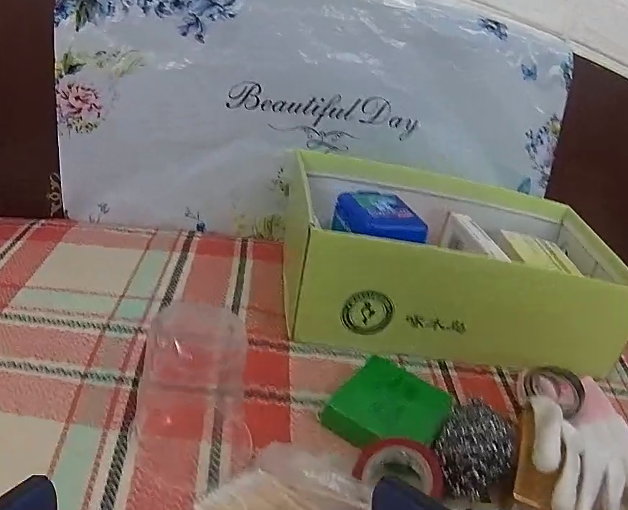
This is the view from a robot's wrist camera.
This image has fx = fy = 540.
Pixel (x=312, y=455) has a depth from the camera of 10.1 in.
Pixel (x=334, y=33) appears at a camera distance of 17.5 in.
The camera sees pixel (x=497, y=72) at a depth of 18.5 in.
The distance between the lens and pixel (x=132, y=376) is 11.9 in.
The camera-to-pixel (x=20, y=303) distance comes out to 13.6 in.
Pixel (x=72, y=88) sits 17.1 in from the camera.
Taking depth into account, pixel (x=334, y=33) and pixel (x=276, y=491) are 14.8 in apart.
